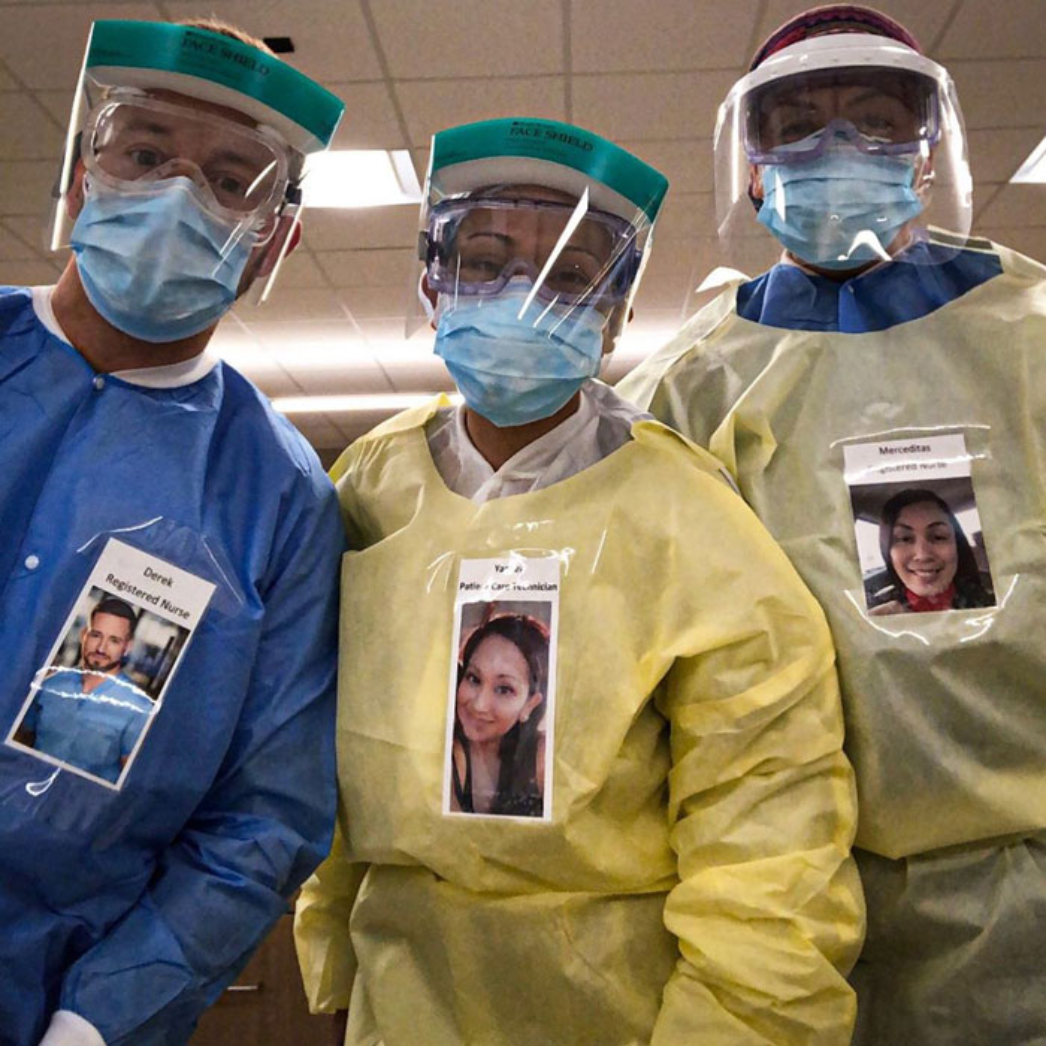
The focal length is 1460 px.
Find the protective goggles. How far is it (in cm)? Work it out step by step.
Location: (531, 250)
Edge pixels: (423, 239), (641, 259)
Size in the image = sqrt((641 - 423)^2 + (259 - 239)^2) = 219 px
True size ≈ 17.2 cm
Distance from the camera = focal length * true size / size in the image = 1460 * 17.2 / 219 = 114.7 cm
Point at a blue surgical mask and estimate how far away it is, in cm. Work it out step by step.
Location: (156, 260)
Edge pixels: (78, 217), (232, 304)
Size in the image = sqrt((232 - 78)^2 + (304 - 217)^2) = 177 px
True size ≈ 13.5 cm
Distance from the camera = focal length * true size / size in the image = 1460 * 13.5 / 177 = 111.4 cm
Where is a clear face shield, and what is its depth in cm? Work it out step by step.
Location: (183, 172)
Edge pixels: (144, 339), (215, 35)
Size in the image = sqrt((215 - 144)^2 + (339 - 35)^2) = 312 px
True size ≈ 24.5 cm
Distance from the camera = focal length * true size / size in the image = 1460 * 24.5 / 312 = 114.6 cm
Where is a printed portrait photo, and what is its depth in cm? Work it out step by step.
Location: (501, 710)
Edge pixels: (496, 816), (505, 601)
Size in the image = sqrt((505 - 496)^2 + (816 - 601)^2) = 215 px
True size ≈ 15.3 cm
Distance from the camera = focal length * true size / size in the image = 1460 * 15.3 / 215 = 103.9 cm
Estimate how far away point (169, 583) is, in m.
1.055
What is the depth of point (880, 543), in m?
1.099
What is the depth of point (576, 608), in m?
1.043
